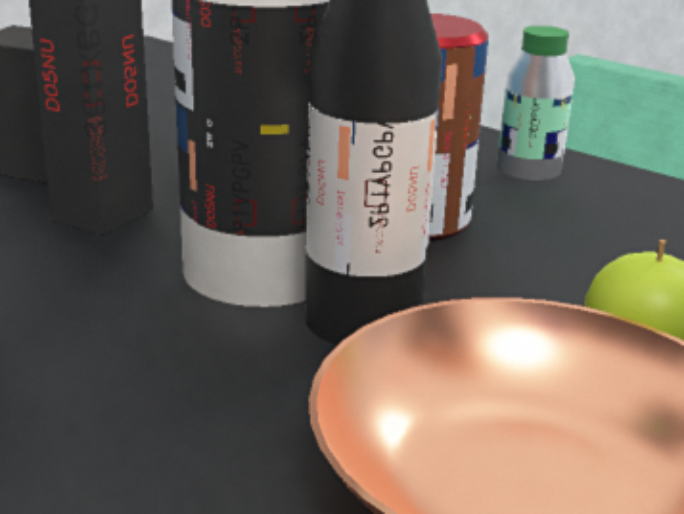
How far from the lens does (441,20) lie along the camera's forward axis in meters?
0.605

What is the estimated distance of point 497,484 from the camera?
410mm

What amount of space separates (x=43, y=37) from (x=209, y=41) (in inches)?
5.42

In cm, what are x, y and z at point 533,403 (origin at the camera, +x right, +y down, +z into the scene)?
(8.5, 6.5, 45.9)

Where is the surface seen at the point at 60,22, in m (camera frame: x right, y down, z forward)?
(-0.152, -0.127, 0.566)

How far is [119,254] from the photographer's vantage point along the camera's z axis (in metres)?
0.592

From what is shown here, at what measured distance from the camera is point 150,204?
644mm

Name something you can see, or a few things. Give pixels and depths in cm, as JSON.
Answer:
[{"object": "bottle", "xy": [372, 104], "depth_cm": 45.3}, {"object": "bowl", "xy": [548, 440], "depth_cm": 43.8}]

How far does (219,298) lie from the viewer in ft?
1.791

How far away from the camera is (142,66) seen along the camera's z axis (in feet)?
1.990

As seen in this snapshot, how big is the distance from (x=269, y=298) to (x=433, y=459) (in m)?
0.153

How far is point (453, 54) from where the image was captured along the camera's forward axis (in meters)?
0.570

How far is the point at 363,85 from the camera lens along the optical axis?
45.0 centimetres
